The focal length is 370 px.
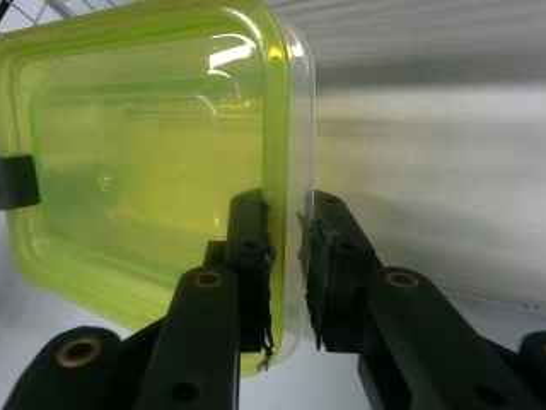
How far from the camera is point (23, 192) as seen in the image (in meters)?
0.16

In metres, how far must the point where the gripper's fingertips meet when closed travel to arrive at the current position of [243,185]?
0.03

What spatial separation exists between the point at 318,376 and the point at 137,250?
0.10m

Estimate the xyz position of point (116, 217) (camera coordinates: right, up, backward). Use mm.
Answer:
(-75, -6, -173)

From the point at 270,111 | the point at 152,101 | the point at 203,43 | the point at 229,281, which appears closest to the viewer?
the point at 229,281

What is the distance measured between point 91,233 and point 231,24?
0.415 feet

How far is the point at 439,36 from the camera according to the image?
161 millimetres

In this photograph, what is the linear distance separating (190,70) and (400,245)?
10.0cm

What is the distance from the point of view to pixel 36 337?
0.727ft

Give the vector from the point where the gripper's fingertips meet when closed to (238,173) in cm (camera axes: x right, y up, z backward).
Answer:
(-1.3, 1.8, -2.0)

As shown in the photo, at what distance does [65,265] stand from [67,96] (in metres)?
0.08

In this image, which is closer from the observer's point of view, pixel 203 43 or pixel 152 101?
pixel 203 43

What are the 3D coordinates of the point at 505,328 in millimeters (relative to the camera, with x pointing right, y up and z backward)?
(78, -42, -130)

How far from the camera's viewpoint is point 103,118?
0.16 m

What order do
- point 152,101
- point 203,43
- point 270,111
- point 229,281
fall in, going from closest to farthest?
point 229,281 → point 270,111 → point 203,43 → point 152,101

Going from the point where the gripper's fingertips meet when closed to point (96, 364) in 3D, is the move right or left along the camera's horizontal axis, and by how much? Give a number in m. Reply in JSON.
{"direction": "left", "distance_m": 0.026}

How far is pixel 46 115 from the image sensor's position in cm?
17.3

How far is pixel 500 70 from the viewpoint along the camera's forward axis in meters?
0.15

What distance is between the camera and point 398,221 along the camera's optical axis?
0.469 ft

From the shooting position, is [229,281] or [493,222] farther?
[493,222]

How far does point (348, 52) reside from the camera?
17.9 centimetres

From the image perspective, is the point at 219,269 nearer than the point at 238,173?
Yes

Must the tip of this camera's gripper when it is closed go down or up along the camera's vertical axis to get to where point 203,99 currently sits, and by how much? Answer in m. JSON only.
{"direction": "up", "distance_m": 0.045}

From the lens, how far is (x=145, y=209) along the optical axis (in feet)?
0.54

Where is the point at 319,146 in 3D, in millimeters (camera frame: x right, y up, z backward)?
(21, 26, -168)

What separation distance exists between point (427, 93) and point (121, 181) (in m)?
0.14

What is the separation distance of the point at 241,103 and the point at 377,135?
6.3 centimetres
